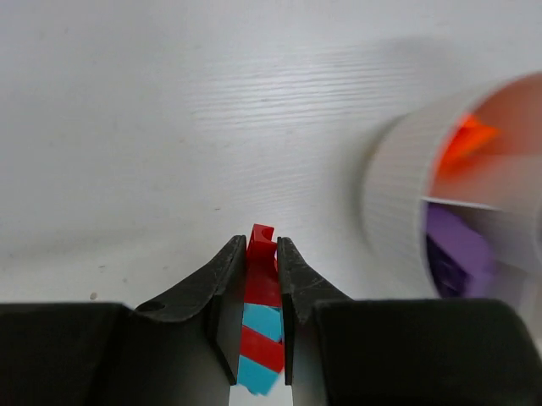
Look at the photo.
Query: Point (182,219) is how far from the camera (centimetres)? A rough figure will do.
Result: 24
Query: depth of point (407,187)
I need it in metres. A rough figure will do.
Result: 0.17
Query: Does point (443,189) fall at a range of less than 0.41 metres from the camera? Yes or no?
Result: Yes
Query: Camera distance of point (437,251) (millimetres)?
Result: 160
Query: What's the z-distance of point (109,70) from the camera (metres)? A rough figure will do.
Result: 0.21
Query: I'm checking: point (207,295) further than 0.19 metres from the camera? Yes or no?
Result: No
